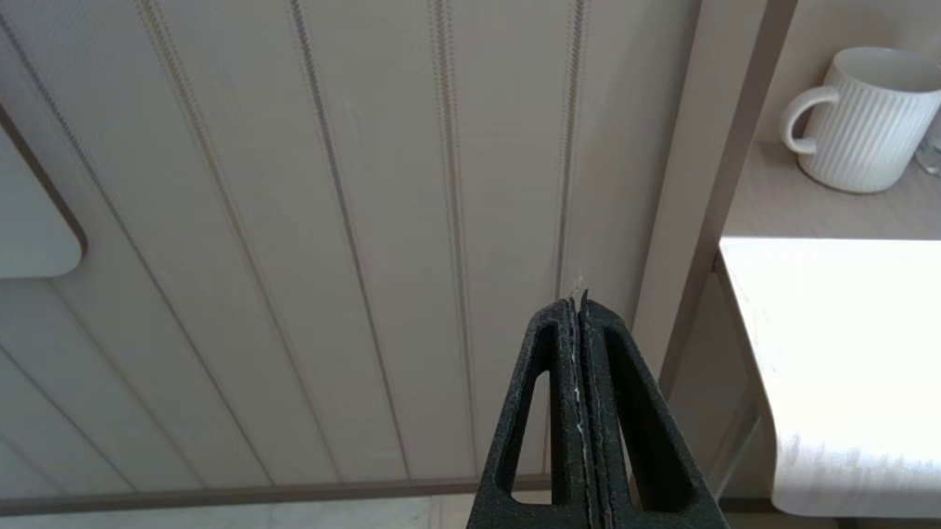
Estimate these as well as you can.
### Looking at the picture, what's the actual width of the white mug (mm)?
about 90 mm

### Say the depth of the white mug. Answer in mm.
about 444 mm

